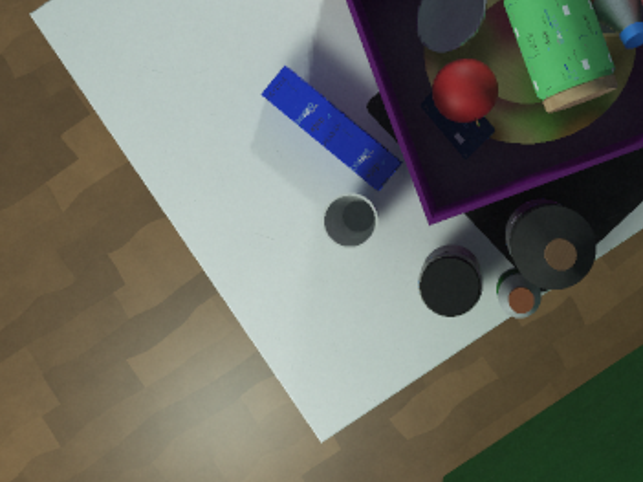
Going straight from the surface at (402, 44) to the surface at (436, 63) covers 0.1 m.
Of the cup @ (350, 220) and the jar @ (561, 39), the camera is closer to the jar.
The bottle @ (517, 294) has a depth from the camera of 1.2 m.
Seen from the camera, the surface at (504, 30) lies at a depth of 1.2 m.
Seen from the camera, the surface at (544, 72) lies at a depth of 1.1 m.
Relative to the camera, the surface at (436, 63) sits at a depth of 1.2 m.
